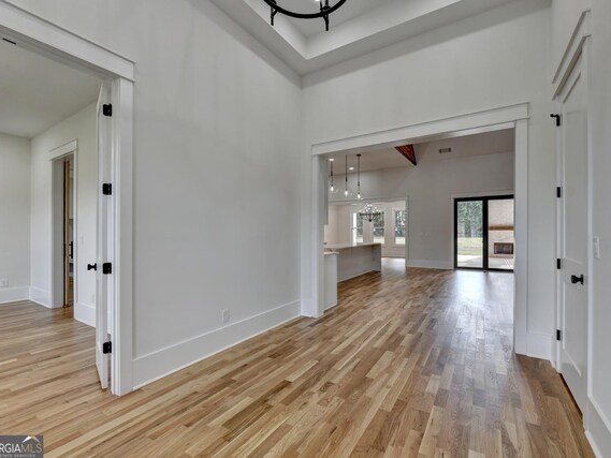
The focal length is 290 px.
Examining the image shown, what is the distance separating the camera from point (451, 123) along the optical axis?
10.5 feet

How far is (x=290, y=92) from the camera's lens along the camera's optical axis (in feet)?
13.8

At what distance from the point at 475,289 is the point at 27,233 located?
28.5 ft

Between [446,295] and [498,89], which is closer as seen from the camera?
[498,89]

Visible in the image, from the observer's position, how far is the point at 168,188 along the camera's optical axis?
2.63 m

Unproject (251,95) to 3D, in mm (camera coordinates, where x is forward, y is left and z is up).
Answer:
(3516, 632, 1595)

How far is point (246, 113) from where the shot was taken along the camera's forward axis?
3.44m

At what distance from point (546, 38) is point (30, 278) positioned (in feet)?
27.0

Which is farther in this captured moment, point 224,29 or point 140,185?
point 224,29

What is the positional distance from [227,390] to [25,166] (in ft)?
19.2

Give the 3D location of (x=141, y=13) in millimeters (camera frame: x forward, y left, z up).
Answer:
(2438, 1331, 1760)

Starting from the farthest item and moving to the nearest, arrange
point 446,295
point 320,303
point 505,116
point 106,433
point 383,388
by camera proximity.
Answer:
point 446,295 → point 320,303 → point 505,116 → point 383,388 → point 106,433

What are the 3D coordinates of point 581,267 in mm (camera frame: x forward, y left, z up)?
(1965, -1960, -274)

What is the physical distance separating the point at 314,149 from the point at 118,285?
3.01 metres

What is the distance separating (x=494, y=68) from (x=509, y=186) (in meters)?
6.57

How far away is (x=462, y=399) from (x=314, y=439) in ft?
3.81

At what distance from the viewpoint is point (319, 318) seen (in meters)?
4.18

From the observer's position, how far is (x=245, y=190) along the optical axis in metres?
3.42

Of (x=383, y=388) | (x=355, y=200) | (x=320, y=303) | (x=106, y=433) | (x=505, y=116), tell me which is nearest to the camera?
(x=106, y=433)

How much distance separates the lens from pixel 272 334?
140 inches

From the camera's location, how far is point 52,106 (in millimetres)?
4184

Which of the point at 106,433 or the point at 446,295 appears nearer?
the point at 106,433

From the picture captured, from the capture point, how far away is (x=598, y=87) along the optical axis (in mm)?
1606
